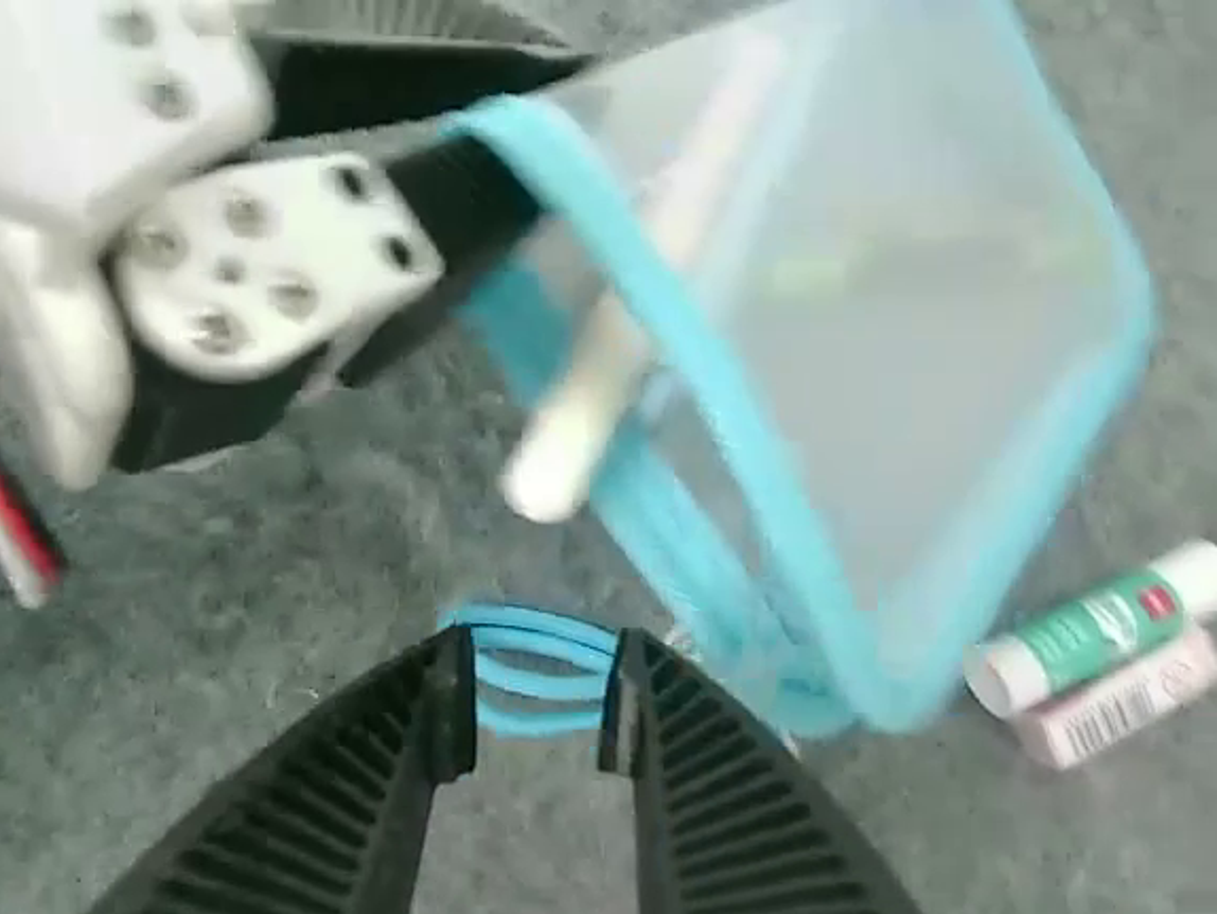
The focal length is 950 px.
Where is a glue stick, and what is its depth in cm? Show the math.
Pixel: (1139, 609)
Endpoints: (1083, 597), (1117, 665)
Apparent span = √((1117 - 1083)² + (665 - 597)²) = 76 px
Actual span ≈ 2.2 cm
Depth = focal length × actual span / apparent span = 950 × 2.2 / 76 = 27.5 cm
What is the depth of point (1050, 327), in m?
0.268
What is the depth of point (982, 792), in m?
0.274
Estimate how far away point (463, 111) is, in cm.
17.8
